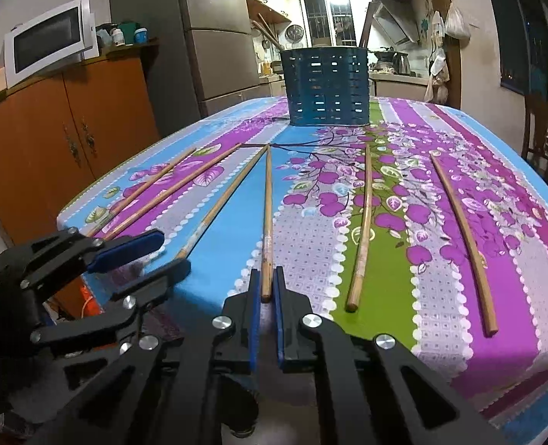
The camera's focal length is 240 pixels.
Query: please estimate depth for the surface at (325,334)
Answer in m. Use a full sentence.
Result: From the viewpoint of this photo, the surface at (325,334) is 0.072 m away.
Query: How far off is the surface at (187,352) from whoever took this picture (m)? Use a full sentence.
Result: In this image, the depth of the surface at (187,352) is roughly 0.061 m.
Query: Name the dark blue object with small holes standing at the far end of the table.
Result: A utensil holder
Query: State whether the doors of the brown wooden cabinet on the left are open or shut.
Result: Shut
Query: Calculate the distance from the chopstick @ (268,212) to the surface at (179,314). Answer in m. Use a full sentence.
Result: From the chopstick @ (268,212) to the surface at (179,314) it is 0.102 m.
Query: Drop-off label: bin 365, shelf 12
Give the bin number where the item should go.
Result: The item should go in bin 365.
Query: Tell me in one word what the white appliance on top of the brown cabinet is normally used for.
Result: Heating
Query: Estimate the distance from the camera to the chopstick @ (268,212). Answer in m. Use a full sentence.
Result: By my estimate, the chopstick @ (268,212) is 0.185 m from the camera.
